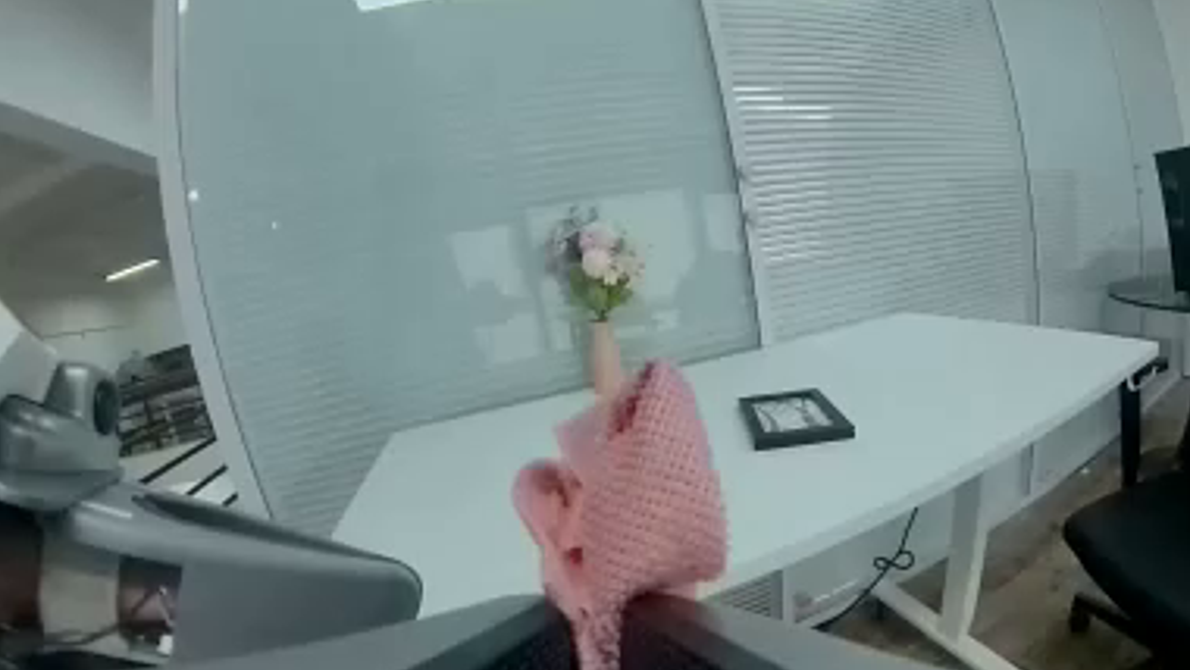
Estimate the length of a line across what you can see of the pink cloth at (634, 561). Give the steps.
Physical span ≈ 4.3 cm
Endpoints: (543, 584), (726, 540)
Span in pixels = √((726 - 543)² + (584 - 540)²) = 188 px
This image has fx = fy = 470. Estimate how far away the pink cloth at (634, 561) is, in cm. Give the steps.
Depth = focal length × physical span / span in pixels = 470 × 4.3 / 188 = 10.8 cm
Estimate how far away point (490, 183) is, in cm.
78.8
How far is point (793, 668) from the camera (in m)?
0.066
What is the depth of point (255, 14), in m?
0.641
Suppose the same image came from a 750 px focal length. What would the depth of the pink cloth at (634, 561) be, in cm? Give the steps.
Depth = focal length × physical span / span in pixels = 750 × 4.3 / 188 = 17.2 cm
